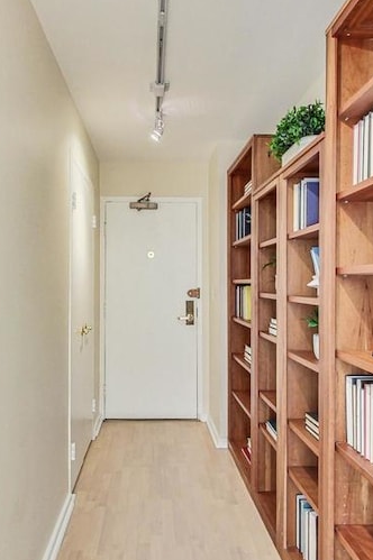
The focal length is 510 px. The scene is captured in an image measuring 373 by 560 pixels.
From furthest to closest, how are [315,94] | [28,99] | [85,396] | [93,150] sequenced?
[93,150] → [85,396] → [315,94] → [28,99]

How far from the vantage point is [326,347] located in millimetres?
1793

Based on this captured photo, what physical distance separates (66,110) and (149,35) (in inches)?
30.2

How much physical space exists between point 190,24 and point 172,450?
289 centimetres

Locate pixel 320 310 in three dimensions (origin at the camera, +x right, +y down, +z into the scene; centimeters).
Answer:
(48, 11, 186)

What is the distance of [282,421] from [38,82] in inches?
74.0

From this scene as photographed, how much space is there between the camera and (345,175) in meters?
1.78

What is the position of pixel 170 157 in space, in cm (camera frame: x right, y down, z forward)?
(-15, -107, 451)

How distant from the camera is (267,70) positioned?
8.90ft

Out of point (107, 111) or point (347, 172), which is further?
point (107, 111)

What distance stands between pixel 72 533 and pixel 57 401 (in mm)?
686

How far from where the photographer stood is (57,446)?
2.53 meters

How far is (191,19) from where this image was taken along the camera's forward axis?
2175 millimetres

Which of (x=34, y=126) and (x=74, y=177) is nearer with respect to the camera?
(x=34, y=126)

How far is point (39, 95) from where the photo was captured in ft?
7.17

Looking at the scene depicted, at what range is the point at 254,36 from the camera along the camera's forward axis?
92.2 inches

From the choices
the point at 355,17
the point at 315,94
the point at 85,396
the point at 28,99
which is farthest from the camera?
the point at 85,396

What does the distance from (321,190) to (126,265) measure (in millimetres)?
2933

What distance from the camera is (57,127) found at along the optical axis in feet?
8.49

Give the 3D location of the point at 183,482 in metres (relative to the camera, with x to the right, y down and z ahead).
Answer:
(-0.02, 1.31, 3.23)

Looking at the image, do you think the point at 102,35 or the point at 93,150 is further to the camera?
the point at 93,150

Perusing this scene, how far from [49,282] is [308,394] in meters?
1.34

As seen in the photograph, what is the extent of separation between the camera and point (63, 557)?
2.31m
